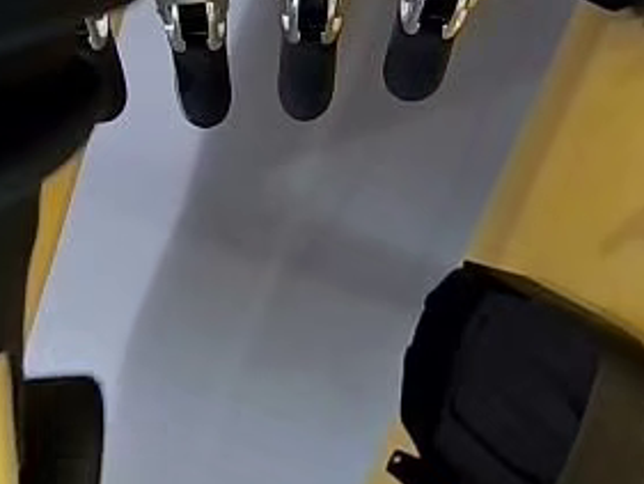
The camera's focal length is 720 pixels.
Along the camera's viewing axis, the spot at pixel (537, 290) is 414 mm out.
The segment joining the spot at pixel (83, 457) and the spot at pixel (619, 223) has a length of 338 mm.
Checking the spot at pixel (619, 223) against the spot at pixel (237, 207), the one with less depth is the spot at pixel (619, 223).
The distance between the lens and the spot at pixel (340, 196) is 830 mm.
Subtracting the depth of the spot at pixel (83, 457) from that of the spot at pixel (626, 97) gives 301 mm.
Relative to the camera, the spot at pixel (12, 466) sits at a depth of 78 mm.
In the real scene, the spot at pixel (340, 196) and the spot at pixel (626, 97) are separated by 403 mm, point to point.
